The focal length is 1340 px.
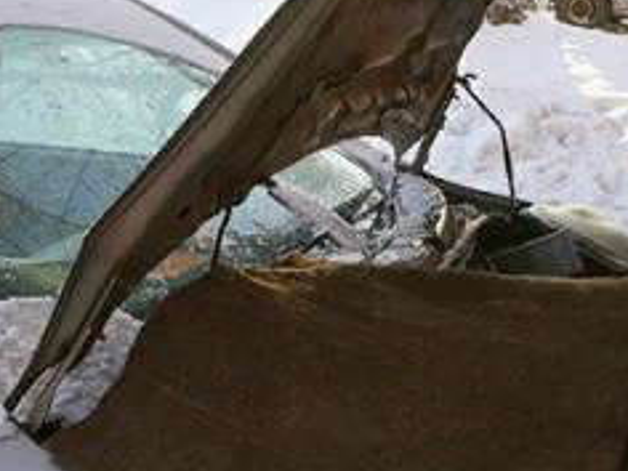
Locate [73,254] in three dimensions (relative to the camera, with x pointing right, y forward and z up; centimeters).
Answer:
(-43, 241, -3)

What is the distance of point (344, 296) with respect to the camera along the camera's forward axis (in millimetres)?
2200

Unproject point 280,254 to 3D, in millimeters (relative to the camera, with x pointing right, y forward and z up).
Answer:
(-62, 2540, -35)

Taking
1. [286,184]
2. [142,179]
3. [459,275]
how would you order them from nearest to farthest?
[142,179] < [459,275] < [286,184]

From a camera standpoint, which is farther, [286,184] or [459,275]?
[286,184]

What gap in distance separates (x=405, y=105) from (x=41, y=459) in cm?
104

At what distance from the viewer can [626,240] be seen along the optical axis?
2.92 meters

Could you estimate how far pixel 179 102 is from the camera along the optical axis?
2944 mm

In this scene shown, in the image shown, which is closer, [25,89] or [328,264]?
[328,264]

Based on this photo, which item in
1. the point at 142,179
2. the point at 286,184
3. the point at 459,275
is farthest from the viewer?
the point at 286,184

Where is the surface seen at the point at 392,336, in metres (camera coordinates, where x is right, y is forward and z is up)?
(0.12, 2.07, -0.16)

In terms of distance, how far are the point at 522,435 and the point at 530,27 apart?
985 cm

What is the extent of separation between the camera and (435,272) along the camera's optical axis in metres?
2.29

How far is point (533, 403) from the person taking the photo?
6.15ft

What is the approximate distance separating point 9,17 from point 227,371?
1121 mm

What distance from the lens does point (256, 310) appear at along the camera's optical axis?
2.14 metres

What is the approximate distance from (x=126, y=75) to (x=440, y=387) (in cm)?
132

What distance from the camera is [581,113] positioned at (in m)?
8.13

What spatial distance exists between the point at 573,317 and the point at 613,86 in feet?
24.1

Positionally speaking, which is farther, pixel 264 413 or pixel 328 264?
pixel 328 264

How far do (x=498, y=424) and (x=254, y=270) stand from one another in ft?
2.03

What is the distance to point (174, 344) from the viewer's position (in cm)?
204

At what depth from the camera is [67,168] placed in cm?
271
